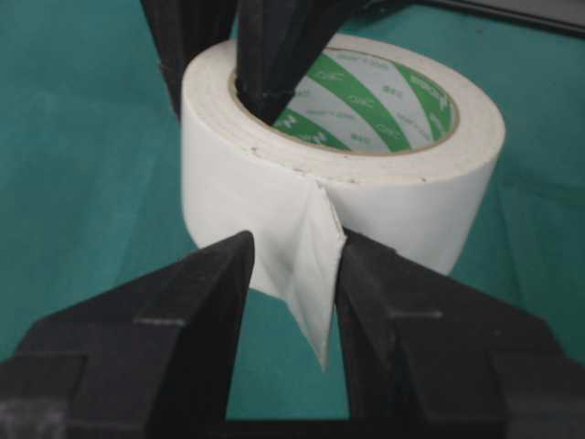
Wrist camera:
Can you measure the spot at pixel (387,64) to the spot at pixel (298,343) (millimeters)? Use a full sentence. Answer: In the real scene, the spot at pixel (387,64) and the spot at pixel (298,343) are separated by 173 mm, point to point.
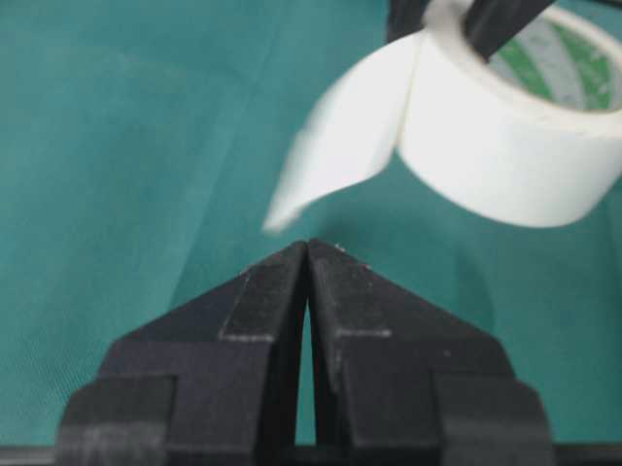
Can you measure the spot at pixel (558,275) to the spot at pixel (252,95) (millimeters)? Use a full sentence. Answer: In the real scene, the spot at pixel (558,275) and the spot at pixel (252,95) are separated by 223 mm, point to point.
